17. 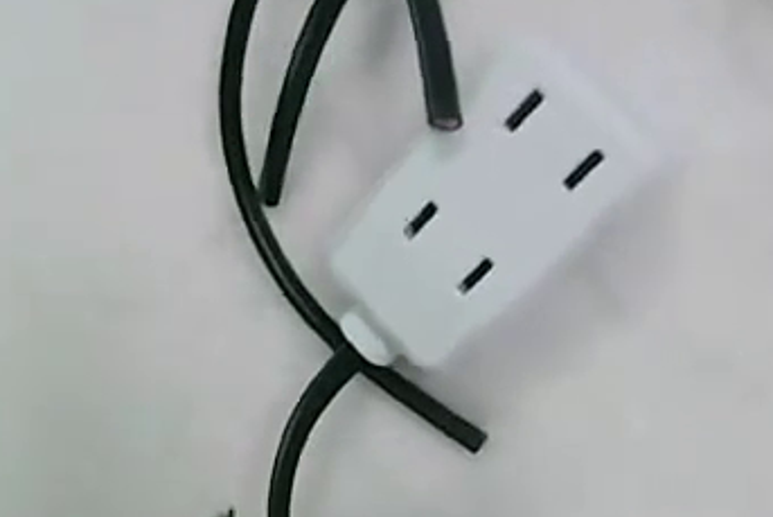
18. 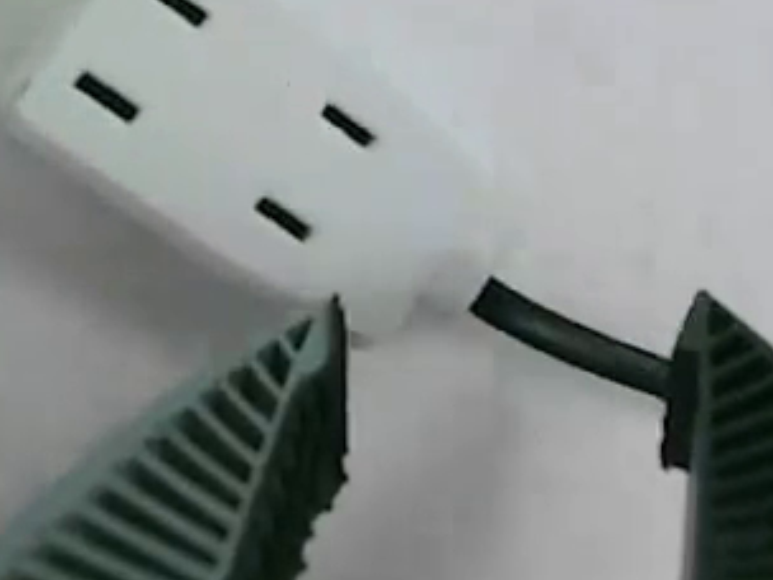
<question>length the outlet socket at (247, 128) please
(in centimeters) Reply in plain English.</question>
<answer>Based on the photo, the length of the outlet socket at (247, 128) is estimated at 6.1 cm.</answer>
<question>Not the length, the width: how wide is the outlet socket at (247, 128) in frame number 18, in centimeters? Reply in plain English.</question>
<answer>The outlet socket at (247, 128) in frame number 18 is approximately 2.8 cm in width.</answer>
